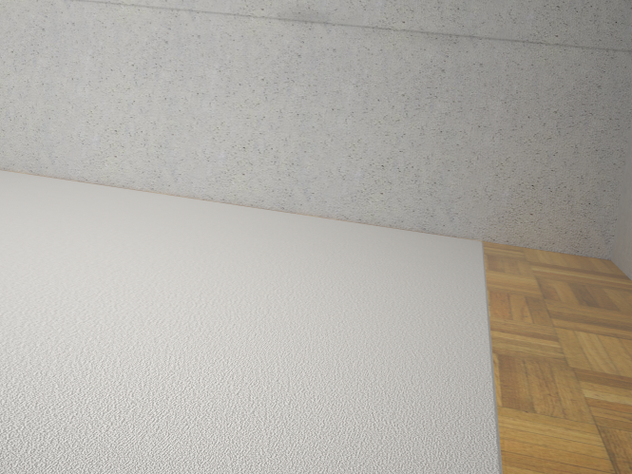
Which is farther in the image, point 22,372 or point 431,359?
point 431,359

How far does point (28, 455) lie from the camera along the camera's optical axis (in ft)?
4.91

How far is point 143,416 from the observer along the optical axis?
174cm

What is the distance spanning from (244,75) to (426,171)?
1.27 meters

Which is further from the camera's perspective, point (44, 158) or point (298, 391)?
point (44, 158)

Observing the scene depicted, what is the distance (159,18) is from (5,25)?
110cm

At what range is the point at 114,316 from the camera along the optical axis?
243cm

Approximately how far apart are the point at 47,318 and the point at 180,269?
90cm

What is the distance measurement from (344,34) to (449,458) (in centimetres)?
369

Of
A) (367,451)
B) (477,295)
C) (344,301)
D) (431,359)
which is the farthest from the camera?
(477,295)

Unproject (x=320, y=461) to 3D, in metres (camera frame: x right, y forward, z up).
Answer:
(0.01, 1.65, -0.43)

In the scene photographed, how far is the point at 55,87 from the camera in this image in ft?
17.8

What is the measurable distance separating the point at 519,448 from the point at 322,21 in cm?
367

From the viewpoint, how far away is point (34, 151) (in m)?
5.51

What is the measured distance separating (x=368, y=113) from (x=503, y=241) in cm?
110

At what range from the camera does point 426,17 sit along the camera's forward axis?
4945 mm

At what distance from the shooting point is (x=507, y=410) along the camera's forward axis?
2.10m

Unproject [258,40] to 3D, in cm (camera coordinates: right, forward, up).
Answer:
(-35, 514, 122)

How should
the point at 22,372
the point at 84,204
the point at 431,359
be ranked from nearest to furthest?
1. the point at 22,372
2. the point at 431,359
3. the point at 84,204

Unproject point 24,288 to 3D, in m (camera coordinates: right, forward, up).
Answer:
(-0.92, 2.61, -0.16)

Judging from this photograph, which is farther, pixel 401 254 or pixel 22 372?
pixel 401 254

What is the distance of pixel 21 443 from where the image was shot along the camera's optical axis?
1.54 meters

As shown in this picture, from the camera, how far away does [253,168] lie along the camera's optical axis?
17.2ft
